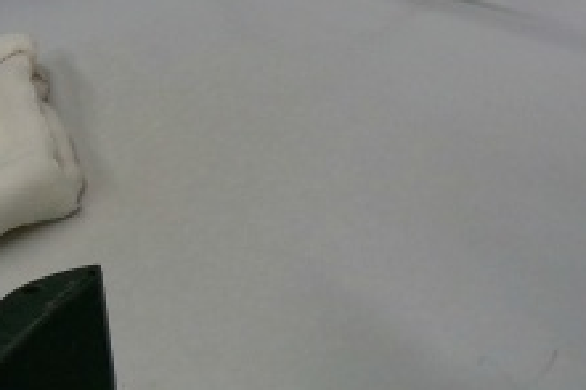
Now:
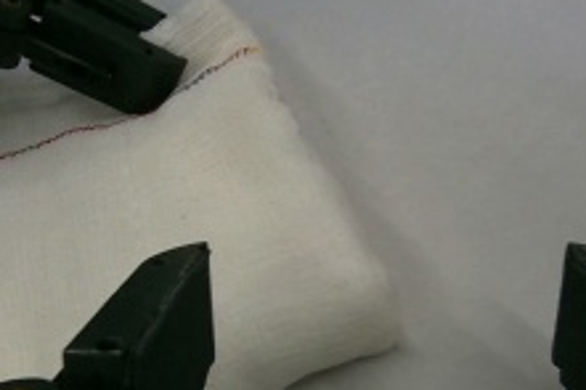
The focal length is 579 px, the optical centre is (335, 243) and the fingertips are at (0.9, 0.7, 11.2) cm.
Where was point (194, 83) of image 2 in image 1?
out of view
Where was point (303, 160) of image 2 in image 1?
[32, 111]
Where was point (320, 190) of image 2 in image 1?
[39, 127]
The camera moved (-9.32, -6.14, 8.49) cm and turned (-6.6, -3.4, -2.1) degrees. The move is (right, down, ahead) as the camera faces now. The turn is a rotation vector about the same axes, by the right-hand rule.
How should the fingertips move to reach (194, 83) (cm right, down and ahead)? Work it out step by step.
Same point in image 1: out of view, so can't triangulate
Depth by eye ≈ 16.6 cm
Right of the camera = (x − centre x) × depth ÷ focal length = (194 − 335) × 16.6 ÷ 579 = -4.0 cm
Down from the camera = (y − centre y) × depth ÷ focal length = (83 − 243) × 16.6 ÷ 579 = -4.6 cm
From the fingertips = (right, down, depth) − fingertips = (-4.0, -4.6, 16.6) − (0.9, 0.7, 11.2) = (-4.9, -5.3, 5.4) cm
Is that point where the fingertips would close? no
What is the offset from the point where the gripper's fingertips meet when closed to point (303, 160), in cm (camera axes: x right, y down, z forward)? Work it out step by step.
Same point in image 1: (32, 111)
Lens distortion: small
Corrected for the turn = (32, 111) rotated by (6.6, 3.4, 2.1) degrees = (71, 33)
Disparity in x = 71 − 303 = -232 px
Pixels from centre = 71 − 335 = -264 px
Depth = (focal length × move right − pixels from centre × move ahead) ÷ disparity = (579 × (-9.32) − (-264) × 8.49) ÷ (-232) = (-5396.28 − (-2241.36)) ÷ (-232) = -3154.92 ÷ (-232) = 13.6 cm
Right of the camera = (x − centre x) × depth ÷ focal length = (303 − 335) × 13.6 ÷ 579 = -0.8 cm
Down from the camera = (y − centre y) × depth ÷ focal length = (160 − 243) × 13.6 ÷ 579 = -1.9 cm
From the fingertips = (right, down, depth) − fingertips = (-0.8, -1.9, 13.6) − (0.9, 0.7, 11.2) = (-1.7, -2.6, 2.4) cm
Is that point where the fingertips would close? no
